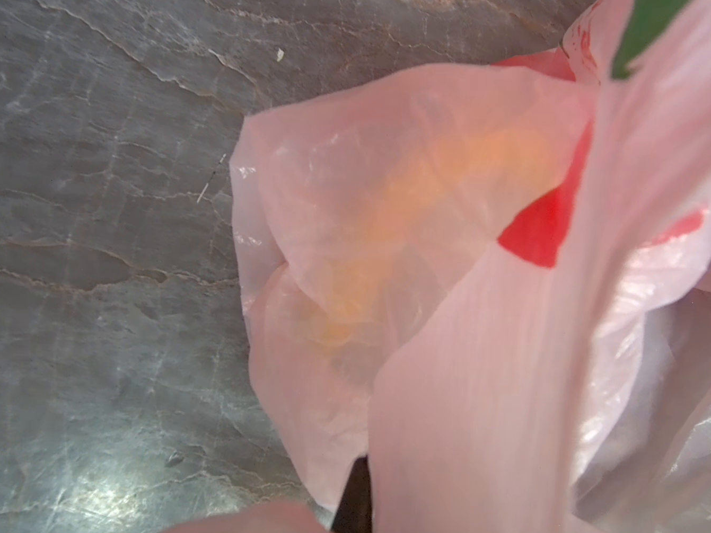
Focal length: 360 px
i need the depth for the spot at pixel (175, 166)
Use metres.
about 0.167 m
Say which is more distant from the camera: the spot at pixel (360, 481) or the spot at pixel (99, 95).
the spot at pixel (99, 95)
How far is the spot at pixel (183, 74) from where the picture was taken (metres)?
about 0.173 m
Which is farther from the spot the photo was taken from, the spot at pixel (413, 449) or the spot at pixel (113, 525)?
the spot at pixel (113, 525)
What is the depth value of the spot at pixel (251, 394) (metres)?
about 0.164 m
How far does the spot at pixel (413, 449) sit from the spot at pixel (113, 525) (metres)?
about 0.139 m
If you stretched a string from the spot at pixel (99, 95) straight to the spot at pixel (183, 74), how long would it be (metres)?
about 0.035 m
